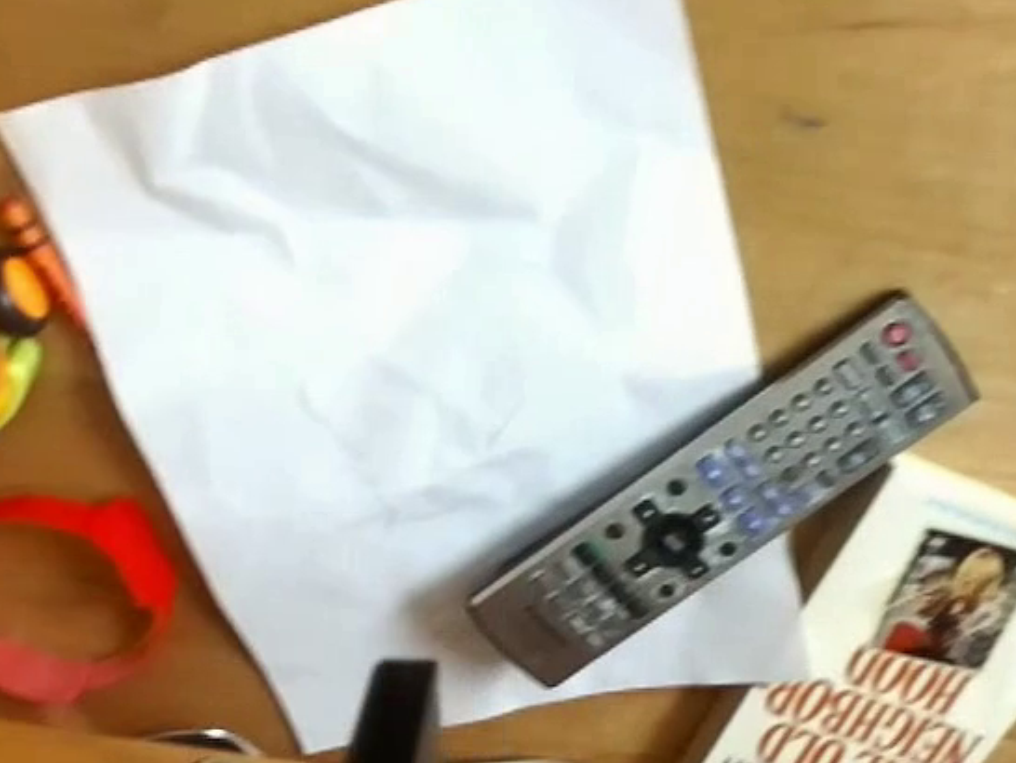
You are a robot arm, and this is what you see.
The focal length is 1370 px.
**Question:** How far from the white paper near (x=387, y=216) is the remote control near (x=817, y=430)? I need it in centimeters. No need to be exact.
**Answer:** About 16 centimeters.

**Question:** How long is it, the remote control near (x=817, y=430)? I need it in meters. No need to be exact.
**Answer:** About 0.19 meters.

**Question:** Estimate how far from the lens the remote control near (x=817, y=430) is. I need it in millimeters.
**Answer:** About 470 millimeters.

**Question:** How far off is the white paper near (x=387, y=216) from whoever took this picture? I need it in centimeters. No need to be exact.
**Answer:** About 44 centimeters.

